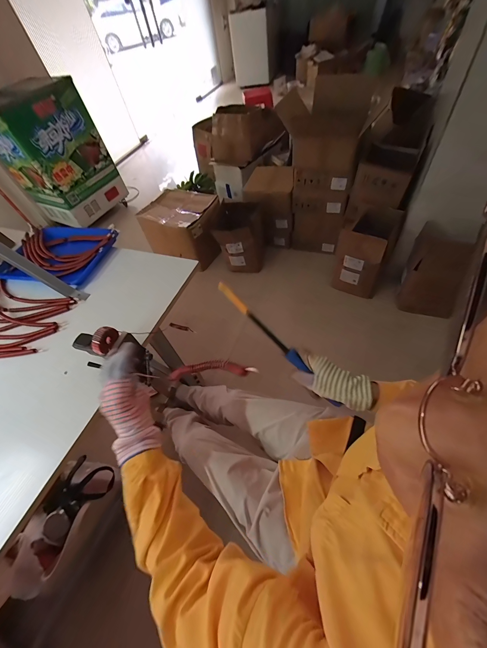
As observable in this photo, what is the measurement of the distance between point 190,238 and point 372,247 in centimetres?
99.6

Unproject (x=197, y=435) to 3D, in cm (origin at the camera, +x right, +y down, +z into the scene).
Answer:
(-11.6, 27.8, 63.9)

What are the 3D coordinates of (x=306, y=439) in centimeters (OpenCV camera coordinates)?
(14.3, 26.1, 57.8)

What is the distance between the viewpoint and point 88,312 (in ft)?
2.135

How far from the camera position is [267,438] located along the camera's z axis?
2.110 ft

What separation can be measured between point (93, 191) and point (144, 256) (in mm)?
1789

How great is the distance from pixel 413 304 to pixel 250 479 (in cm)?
133.6

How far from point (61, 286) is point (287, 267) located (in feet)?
4.849

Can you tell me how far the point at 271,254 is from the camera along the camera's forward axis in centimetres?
183.4

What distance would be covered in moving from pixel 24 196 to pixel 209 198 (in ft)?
5.206

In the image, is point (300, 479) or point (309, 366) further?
point (300, 479)

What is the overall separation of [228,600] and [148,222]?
1.706 metres

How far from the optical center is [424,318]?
4.772 ft

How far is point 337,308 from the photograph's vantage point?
1689 millimetres

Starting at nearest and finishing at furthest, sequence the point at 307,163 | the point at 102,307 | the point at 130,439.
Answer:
the point at 130,439 < the point at 102,307 < the point at 307,163

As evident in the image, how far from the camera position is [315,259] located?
177.0 centimetres

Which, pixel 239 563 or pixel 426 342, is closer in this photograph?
pixel 239 563

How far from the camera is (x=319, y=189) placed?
1383 mm

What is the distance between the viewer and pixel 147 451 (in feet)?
1.178

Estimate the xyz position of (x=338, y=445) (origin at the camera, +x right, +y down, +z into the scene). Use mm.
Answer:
(205, 263, 555)

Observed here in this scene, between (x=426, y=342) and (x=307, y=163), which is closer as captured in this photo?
(x=307, y=163)

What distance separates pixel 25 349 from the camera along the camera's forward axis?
1.975 ft

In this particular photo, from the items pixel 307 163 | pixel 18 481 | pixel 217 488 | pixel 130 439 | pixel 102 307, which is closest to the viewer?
pixel 130 439
